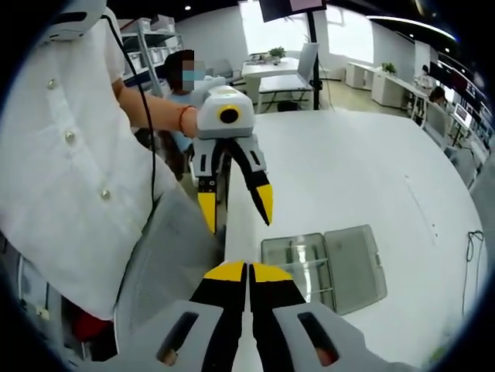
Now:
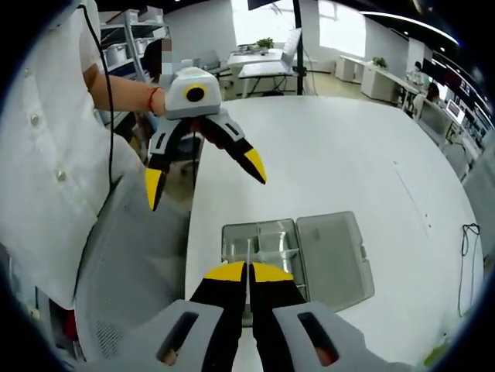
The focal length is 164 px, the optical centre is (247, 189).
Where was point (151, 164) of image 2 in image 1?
[202, 188]
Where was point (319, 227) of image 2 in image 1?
[341, 239]
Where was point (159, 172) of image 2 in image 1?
[214, 196]
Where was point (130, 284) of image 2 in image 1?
[171, 294]
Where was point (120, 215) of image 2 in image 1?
[162, 231]
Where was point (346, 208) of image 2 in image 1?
[363, 222]
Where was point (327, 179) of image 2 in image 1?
[347, 195]
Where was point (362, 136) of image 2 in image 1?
[376, 150]
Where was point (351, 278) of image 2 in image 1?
[368, 282]
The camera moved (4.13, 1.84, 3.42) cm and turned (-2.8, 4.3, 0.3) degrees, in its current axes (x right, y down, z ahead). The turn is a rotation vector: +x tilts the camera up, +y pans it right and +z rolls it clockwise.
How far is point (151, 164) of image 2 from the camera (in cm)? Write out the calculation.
Match in image 1: (202, 188)
Lens distortion: too large to triangulate
Estimated depth ≈ 17.2 cm
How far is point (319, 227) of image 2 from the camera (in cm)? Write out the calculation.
Match in image 1: (341, 239)
Lens distortion: too large to triangulate
Estimated depth ≈ 25.5 cm
